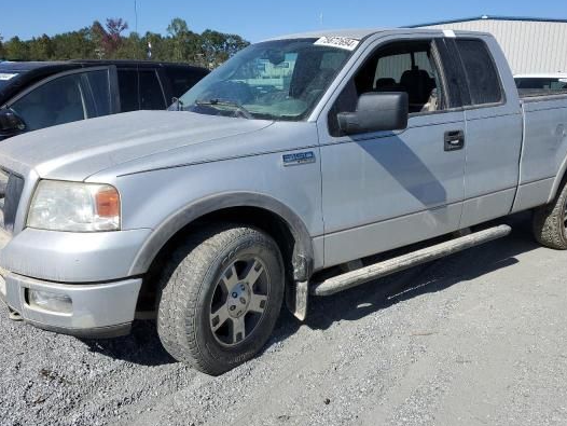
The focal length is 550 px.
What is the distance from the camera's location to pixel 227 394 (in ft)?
9.92

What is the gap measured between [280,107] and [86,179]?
1.32m

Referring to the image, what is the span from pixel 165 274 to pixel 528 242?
4.23 meters

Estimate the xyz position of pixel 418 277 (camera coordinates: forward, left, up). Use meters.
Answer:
(4.66, -1.17, -0.56)

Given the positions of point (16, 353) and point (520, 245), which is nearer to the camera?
point (16, 353)

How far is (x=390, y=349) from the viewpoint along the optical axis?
3.44m

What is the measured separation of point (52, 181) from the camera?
2.77 m

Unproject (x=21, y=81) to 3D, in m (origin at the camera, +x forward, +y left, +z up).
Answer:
(5.41, 2.54, 1.27)

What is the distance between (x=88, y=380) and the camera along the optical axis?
3.16 m

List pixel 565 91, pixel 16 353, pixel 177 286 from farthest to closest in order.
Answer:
1. pixel 565 91
2. pixel 16 353
3. pixel 177 286

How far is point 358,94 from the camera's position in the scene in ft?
12.3

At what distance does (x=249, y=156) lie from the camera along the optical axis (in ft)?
9.94

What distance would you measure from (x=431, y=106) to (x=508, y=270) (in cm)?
171

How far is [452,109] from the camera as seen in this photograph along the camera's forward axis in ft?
13.1

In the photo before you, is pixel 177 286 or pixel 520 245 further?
pixel 520 245

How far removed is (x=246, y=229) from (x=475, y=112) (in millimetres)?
2137

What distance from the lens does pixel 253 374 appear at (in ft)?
10.5

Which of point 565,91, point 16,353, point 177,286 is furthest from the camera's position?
point 565,91

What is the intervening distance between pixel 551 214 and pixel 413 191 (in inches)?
84.4

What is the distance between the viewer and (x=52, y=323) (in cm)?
275

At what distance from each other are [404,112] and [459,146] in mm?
997

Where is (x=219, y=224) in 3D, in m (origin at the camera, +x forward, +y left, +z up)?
(3.11, 0.36, -0.07)
